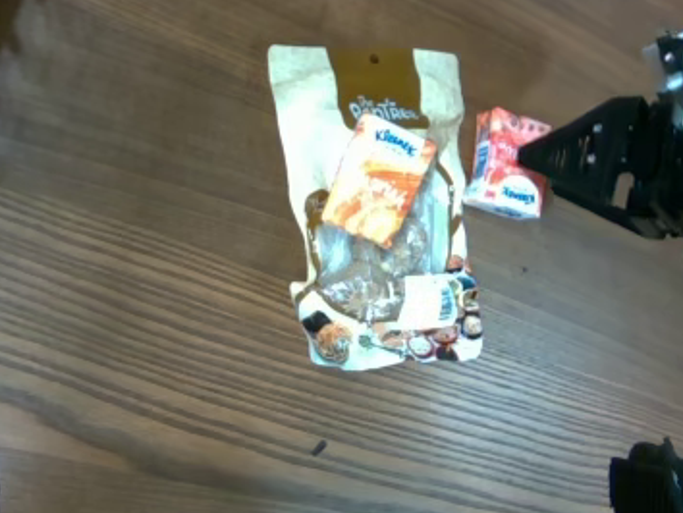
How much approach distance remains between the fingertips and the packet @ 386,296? 30.5 cm
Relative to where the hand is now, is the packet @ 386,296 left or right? Right
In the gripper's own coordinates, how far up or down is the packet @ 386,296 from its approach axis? Down by 14.1 cm
